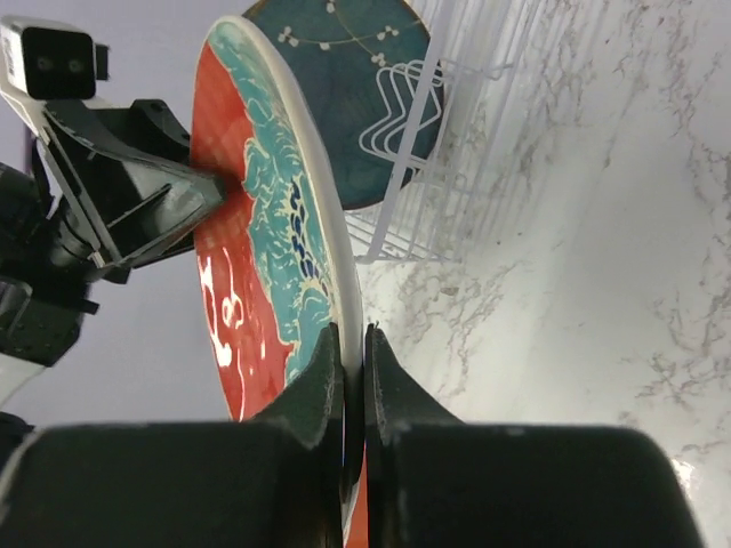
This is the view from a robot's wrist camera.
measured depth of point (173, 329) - 85.4 centimetres
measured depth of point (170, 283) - 82.7 centimetres
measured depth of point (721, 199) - 24.4 centimetres
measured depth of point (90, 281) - 33.9 centimetres
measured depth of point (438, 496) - 3.2 centimetres
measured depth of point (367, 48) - 43.7 centimetres
